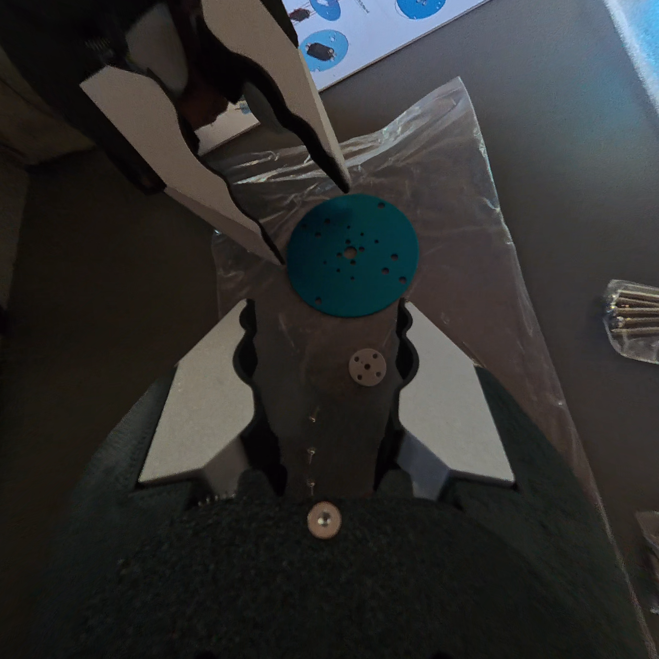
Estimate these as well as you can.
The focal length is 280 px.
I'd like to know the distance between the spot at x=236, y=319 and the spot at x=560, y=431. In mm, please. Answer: 159 mm.
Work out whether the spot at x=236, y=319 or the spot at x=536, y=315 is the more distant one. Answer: The spot at x=536, y=315.
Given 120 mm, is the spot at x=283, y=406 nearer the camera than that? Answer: No.
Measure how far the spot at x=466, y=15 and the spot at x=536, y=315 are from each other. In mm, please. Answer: 220 mm.
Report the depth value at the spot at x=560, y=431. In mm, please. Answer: 132 mm.
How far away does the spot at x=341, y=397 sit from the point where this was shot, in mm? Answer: 152 mm.
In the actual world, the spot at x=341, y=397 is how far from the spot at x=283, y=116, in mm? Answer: 147 mm.
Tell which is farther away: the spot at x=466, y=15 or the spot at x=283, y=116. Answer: The spot at x=466, y=15.
